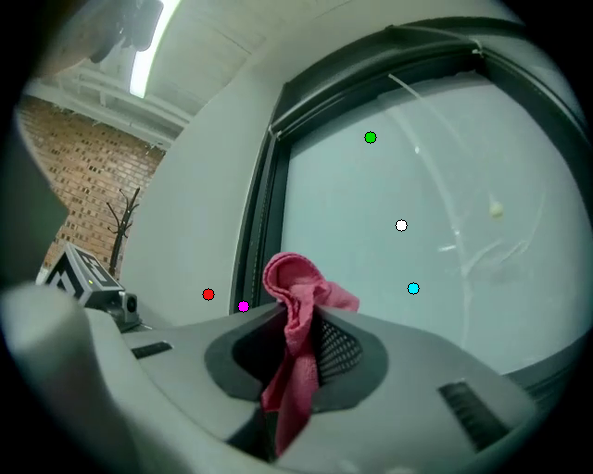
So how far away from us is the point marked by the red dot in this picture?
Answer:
317mm
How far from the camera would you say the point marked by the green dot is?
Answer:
298mm
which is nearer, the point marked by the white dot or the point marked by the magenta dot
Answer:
the point marked by the white dot
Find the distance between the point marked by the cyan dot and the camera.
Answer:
178mm
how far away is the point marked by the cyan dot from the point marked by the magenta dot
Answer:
367mm
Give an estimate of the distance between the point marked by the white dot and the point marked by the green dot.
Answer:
253mm
